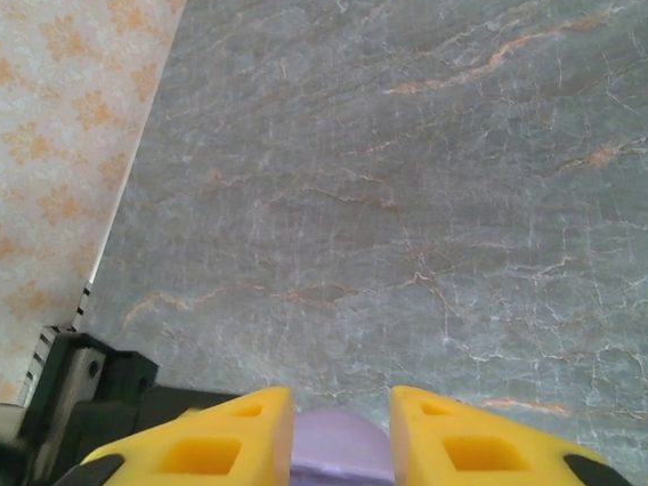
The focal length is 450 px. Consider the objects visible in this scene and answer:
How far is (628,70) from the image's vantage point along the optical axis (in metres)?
0.286

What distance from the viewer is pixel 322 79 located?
43.9 cm

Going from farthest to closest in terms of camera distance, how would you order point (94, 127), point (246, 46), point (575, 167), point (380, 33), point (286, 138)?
point (94, 127), point (246, 46), point (286, 138), point (380, 33), point (575, 167)

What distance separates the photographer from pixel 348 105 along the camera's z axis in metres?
0.415

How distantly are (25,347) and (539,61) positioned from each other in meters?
0.744

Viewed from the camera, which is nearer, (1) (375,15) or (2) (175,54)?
(1) (375,15)

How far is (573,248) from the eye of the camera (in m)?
0.288

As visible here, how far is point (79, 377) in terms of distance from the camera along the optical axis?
0.496ft

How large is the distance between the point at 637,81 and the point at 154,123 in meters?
0.535

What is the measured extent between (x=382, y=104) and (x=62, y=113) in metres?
0.461

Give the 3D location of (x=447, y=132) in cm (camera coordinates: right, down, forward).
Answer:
(9.9, -8.8, 35.3)

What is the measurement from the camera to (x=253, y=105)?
1.607 feet

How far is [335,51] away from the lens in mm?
436

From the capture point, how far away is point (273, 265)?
17.18 inches

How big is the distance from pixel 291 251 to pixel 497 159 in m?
0.201

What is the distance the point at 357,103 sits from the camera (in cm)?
40.9

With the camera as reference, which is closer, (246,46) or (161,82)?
(246,46)

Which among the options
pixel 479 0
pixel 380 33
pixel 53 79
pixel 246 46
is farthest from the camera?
pixel 53 79

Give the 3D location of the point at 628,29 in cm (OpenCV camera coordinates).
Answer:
(20.6, -14.5, 29.0)

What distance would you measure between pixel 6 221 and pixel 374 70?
1.703ft

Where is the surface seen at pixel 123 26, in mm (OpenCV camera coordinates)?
(-282, -305, 631)

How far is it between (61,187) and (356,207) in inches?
18.41

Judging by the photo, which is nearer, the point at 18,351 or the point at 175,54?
the point at 175,54
